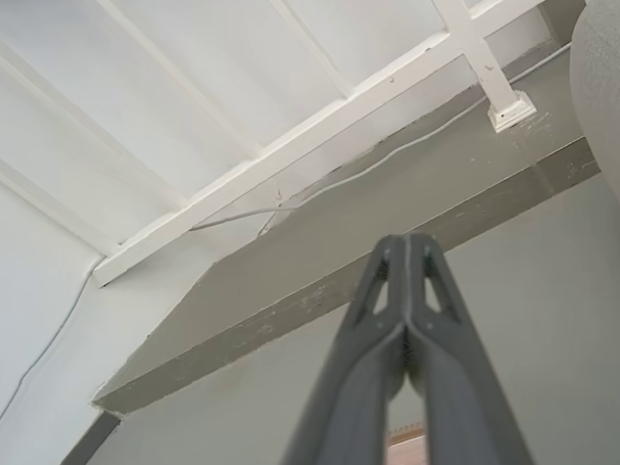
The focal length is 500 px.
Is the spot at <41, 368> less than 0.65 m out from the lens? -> No.
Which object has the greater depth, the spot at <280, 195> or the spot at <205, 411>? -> The spot at <280, 195>.
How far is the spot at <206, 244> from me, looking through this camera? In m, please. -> 1.178 m.
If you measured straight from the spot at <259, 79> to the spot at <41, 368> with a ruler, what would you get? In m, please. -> 0.712 m.
